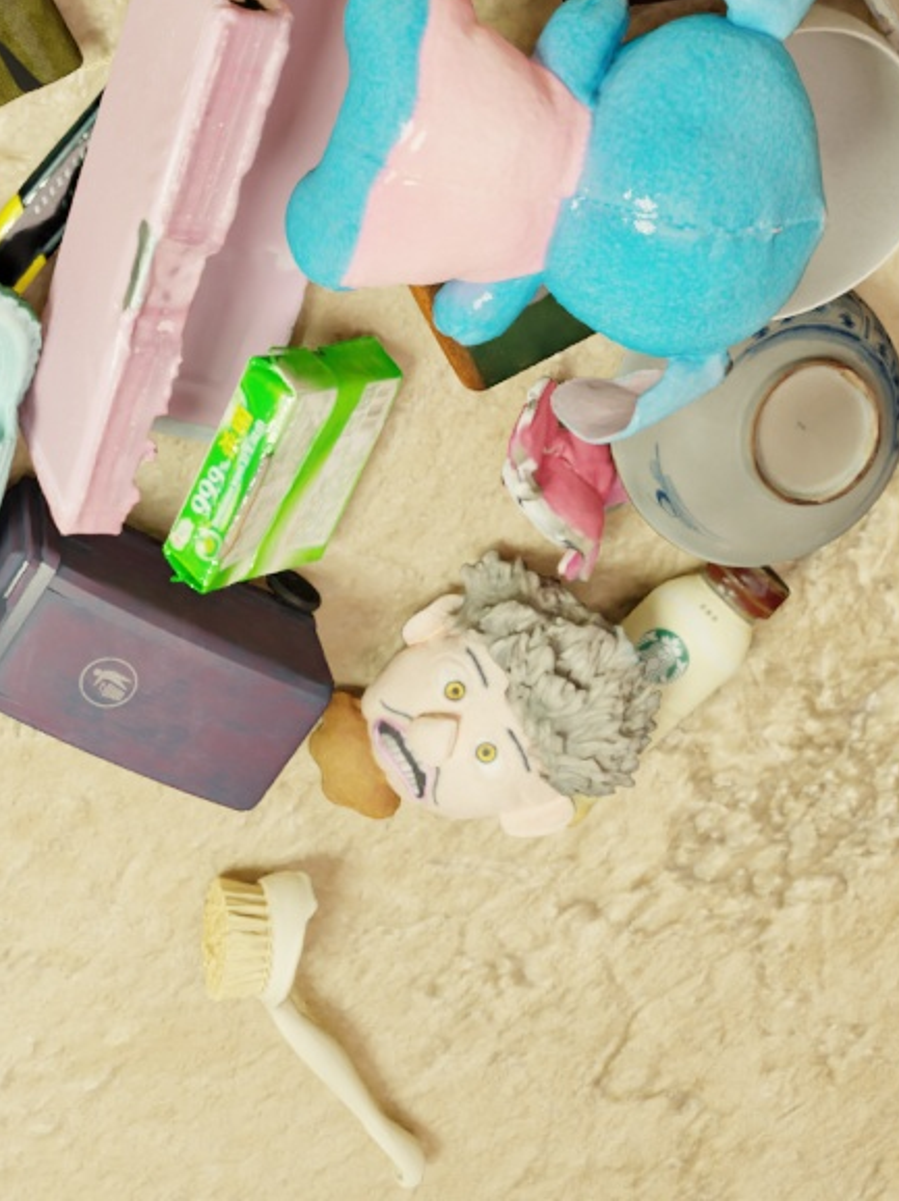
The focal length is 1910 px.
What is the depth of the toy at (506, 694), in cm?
90.3
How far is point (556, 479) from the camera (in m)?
0.85
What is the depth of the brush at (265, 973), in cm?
102.0
